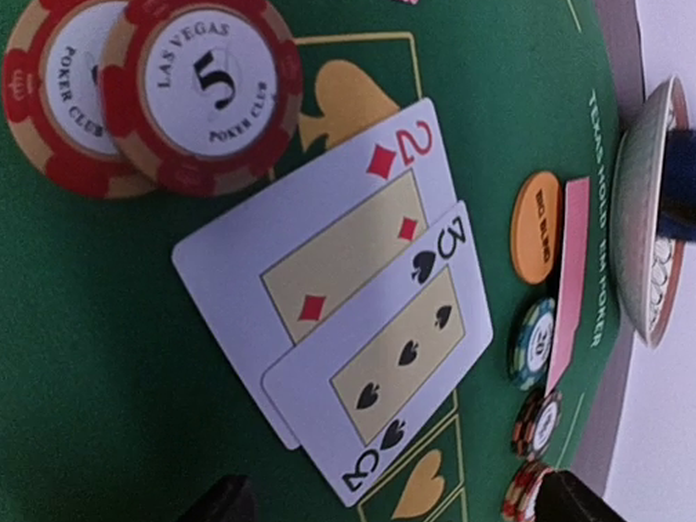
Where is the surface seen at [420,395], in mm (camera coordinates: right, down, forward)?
(24, 45, 152)

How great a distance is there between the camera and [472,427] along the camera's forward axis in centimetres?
18.3

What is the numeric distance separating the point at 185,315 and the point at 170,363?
0.035 ft

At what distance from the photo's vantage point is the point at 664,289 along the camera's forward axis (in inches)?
13.48

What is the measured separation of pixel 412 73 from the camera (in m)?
0.126

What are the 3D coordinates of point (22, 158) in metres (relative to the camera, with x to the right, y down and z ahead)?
(-0.056, -0.017, 0.065)

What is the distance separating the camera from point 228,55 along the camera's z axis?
0.074 metres

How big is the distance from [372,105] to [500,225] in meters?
0.079

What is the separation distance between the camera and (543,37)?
0.178 m

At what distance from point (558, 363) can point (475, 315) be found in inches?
3.69

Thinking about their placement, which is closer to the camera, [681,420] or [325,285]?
[325,285]

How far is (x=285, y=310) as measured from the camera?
109 millimetres

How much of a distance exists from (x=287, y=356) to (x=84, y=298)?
5.1 centimetres

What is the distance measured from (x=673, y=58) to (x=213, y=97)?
414mm

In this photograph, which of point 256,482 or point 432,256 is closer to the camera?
point 256,482

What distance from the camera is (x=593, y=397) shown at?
311 mm

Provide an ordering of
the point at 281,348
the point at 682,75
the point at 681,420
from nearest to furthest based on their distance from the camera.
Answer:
the point at 281,348 < the point at 682,75 < the point at 681,420

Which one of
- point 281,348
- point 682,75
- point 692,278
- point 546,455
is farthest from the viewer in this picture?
point 692,278

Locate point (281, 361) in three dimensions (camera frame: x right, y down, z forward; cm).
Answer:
(-1.6, 2.4, 11.0)

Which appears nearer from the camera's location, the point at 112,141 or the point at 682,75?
the point at 112,141

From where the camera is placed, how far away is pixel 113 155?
0.067 metres

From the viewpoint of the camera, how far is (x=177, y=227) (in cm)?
8.8
